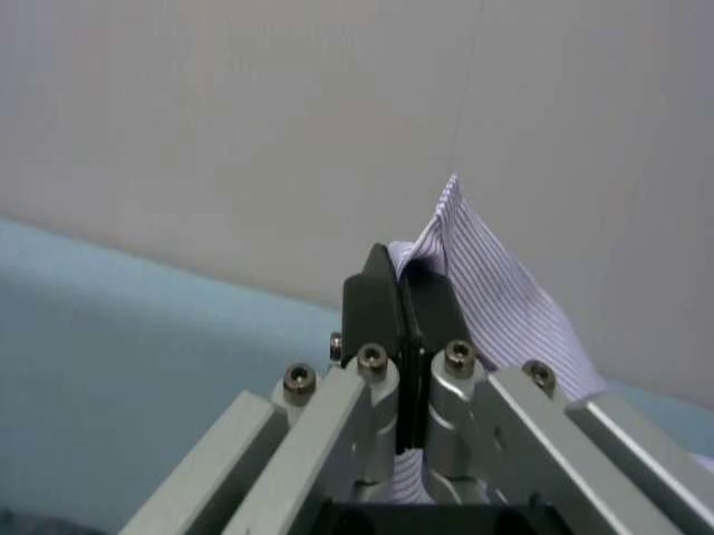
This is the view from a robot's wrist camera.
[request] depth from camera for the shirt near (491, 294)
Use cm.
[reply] 16.1 cm
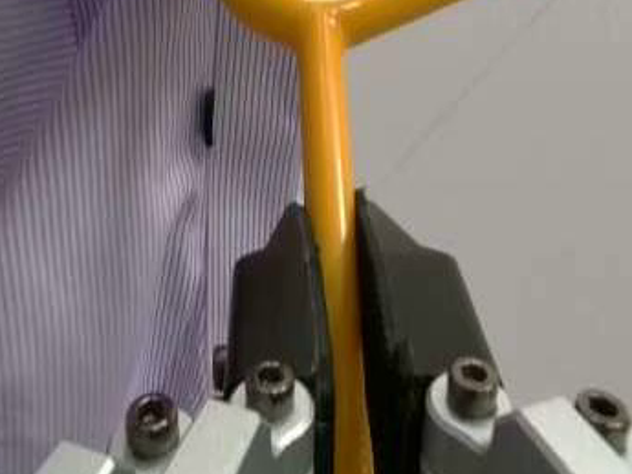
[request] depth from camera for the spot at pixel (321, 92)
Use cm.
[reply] 13.4 cm
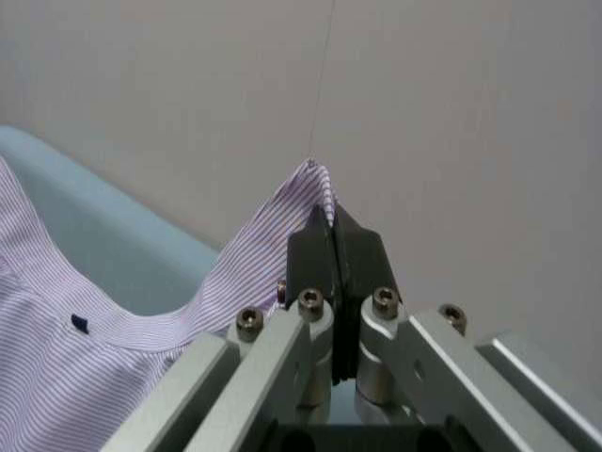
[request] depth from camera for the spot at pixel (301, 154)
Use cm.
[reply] 62.3 cm
